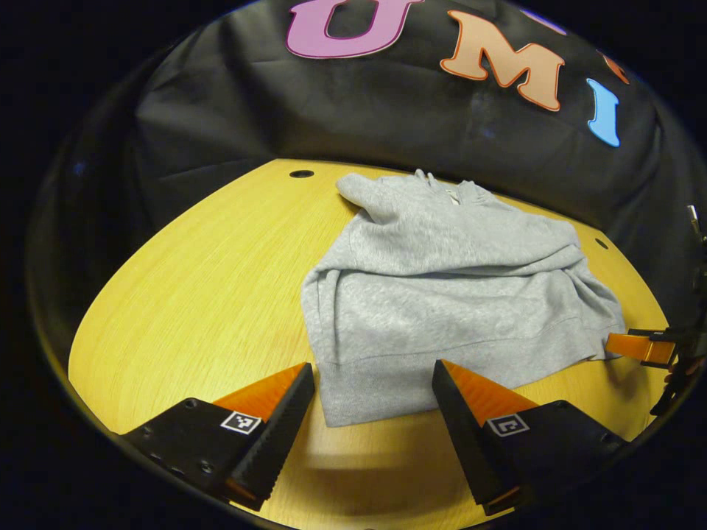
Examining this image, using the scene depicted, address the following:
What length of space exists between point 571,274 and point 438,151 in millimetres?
406

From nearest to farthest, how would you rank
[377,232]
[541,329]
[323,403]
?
1. [323,403]
2. [541,329]
3. [377,232]

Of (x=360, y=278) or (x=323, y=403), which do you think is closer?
(x=323, y=403)

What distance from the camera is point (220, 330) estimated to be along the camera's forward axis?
17.6cm

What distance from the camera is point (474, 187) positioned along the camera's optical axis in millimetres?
402

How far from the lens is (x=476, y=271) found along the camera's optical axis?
0.770ft

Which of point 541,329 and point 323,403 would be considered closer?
point 323,403

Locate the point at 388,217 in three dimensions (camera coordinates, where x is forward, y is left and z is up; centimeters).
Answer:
(26.2, -3.9, 6.2)

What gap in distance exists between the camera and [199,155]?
465mm

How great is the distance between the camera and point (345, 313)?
191 millimetres

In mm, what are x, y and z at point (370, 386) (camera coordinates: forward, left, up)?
(144, -10, -96)

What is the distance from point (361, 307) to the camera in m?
0.195

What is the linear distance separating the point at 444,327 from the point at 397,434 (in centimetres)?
10.3

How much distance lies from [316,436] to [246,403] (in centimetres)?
6.5

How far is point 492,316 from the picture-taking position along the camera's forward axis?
0.176 m

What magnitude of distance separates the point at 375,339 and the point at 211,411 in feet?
0.430

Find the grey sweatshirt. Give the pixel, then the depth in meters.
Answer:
[451,294], 0.209 meters

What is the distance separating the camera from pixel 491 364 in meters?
0.151
